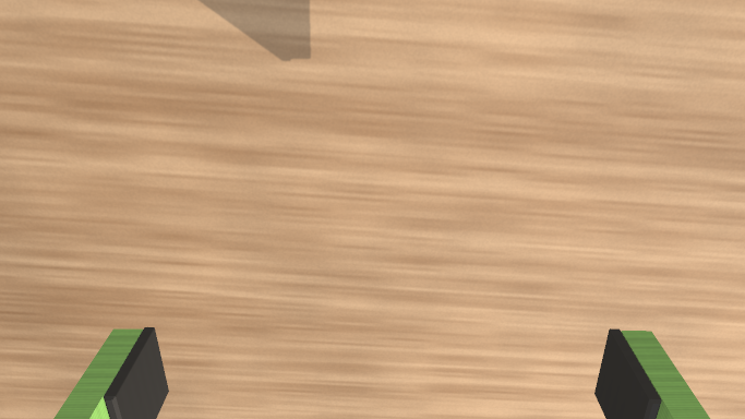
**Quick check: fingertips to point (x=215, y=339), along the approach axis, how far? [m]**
0.067 m along the approach axis.

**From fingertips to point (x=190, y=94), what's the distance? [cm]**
9.0 cm, roughly.

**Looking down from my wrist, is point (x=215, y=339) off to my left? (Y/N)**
Y.

